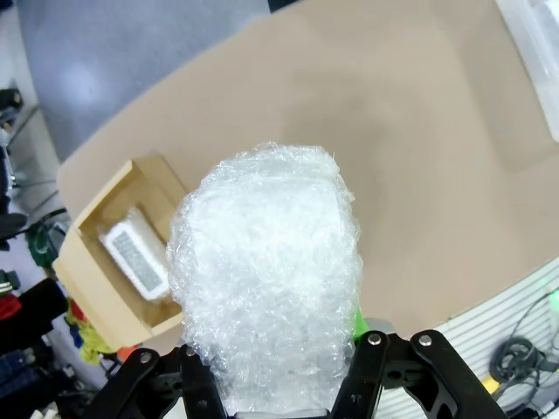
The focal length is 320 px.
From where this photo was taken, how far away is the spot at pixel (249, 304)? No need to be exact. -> 10 centimetres
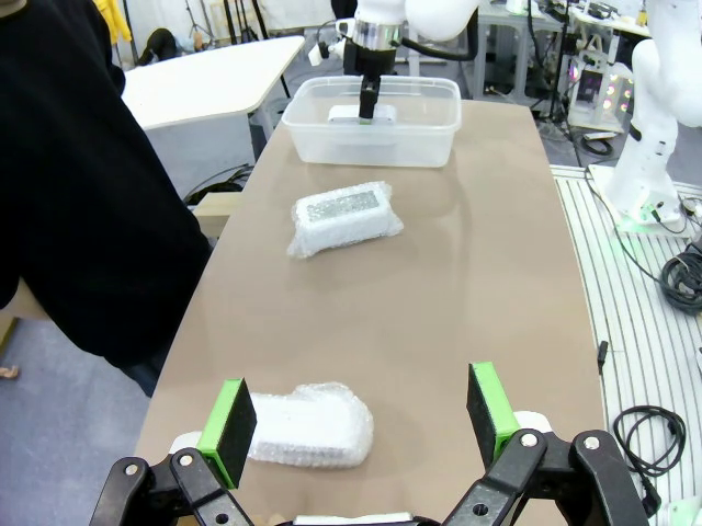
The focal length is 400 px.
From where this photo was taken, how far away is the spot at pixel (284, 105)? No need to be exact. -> 186 centimetres
